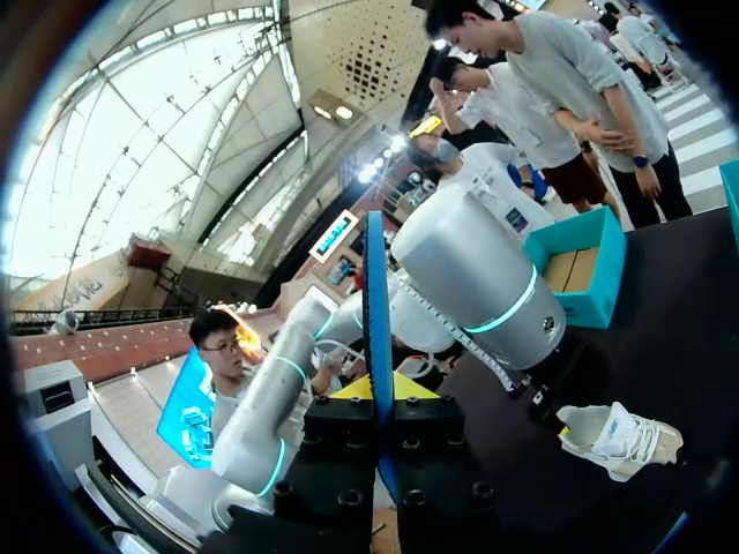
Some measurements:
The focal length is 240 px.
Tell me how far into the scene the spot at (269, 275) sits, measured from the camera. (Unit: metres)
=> Approx. 7.36 m
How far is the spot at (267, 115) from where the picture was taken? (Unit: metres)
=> Approx. 4.21 m
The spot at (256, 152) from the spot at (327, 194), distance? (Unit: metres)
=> Approx. 2.83 m
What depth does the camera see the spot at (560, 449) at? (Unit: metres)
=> Approx. 0.31 m
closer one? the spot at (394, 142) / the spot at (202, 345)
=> The spot at (202, 345)
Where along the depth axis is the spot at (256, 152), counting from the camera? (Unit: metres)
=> Approx. 4.87 m
